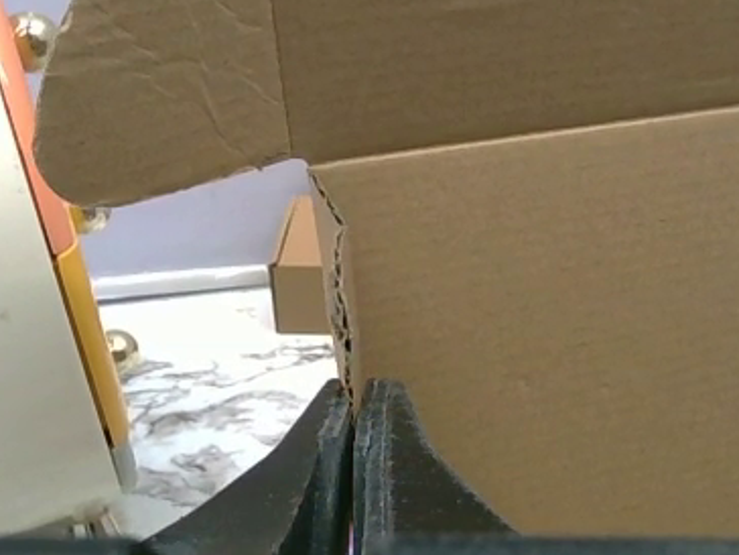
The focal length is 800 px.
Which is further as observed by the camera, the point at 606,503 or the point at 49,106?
the point at 606,503

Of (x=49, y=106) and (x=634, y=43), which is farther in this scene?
(x=634, y=43)

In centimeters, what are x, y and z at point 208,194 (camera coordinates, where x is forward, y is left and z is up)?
(55.1, 11.0, 5.7)

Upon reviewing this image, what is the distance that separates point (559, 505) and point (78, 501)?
19.1cm

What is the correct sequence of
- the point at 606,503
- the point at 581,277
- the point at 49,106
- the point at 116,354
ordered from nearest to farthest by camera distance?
the point at 49,106 < the point at 581,277 < the point at 606,503 < the point at 116,354

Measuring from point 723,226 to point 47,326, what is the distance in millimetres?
194

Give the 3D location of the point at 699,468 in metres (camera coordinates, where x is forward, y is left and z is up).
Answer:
(0.209, -0.089, -0.052)

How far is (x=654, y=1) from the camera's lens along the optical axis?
6.25 inches

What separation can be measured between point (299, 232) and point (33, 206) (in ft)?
0.92

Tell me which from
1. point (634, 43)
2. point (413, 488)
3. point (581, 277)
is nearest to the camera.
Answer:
point (413, 488)

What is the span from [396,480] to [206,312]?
1.480 ft

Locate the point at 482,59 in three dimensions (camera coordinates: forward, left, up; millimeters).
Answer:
(157, -22, 43)

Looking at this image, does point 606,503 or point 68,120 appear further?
point 606,503

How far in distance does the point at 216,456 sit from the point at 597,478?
0.26 m

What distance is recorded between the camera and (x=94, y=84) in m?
0.14

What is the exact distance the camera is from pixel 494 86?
161mm

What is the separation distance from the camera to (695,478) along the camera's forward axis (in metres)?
0.21

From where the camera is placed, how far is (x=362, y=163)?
0.530ft

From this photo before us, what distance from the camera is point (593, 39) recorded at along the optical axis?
16.0cm

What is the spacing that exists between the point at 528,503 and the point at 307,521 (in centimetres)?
12.7

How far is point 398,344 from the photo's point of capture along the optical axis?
0.581 ft

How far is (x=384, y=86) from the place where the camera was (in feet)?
0.51

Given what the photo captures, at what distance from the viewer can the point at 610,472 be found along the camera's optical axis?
201mm
